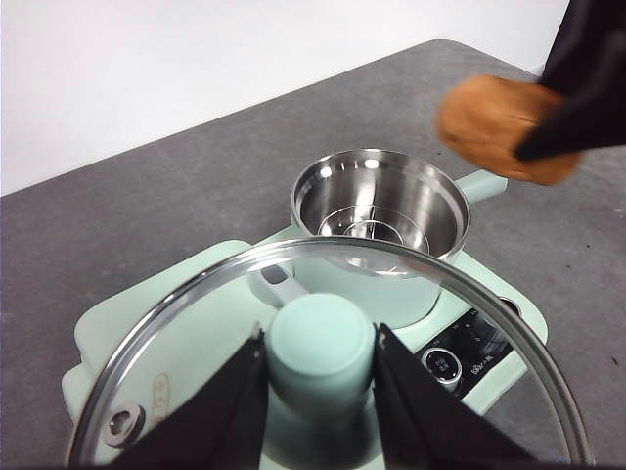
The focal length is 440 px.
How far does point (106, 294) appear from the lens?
0.475 metres

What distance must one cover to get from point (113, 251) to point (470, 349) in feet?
1.316

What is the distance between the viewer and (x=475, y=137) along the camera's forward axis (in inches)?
8.26

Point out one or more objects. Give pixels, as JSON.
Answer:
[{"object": "glass lid", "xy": [177, 324]}]

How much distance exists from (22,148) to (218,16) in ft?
1.036

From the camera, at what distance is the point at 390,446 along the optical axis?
0.312ft

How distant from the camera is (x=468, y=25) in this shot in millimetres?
1052

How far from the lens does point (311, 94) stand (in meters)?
0.796

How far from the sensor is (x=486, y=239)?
56.5 cm

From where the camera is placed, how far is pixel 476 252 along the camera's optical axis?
549 mm

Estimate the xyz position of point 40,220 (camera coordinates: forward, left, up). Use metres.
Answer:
(0.548, 0.343, 0.018)

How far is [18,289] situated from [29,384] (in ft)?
0.397

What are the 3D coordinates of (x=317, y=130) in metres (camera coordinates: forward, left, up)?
(0.717, 0.005, 0.169)

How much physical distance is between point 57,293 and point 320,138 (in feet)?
1.376

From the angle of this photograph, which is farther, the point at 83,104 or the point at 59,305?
the point at 83,104

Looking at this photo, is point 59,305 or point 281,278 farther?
point 59,305

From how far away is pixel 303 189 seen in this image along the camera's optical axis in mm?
399

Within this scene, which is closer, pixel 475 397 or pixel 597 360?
pixel 475 397
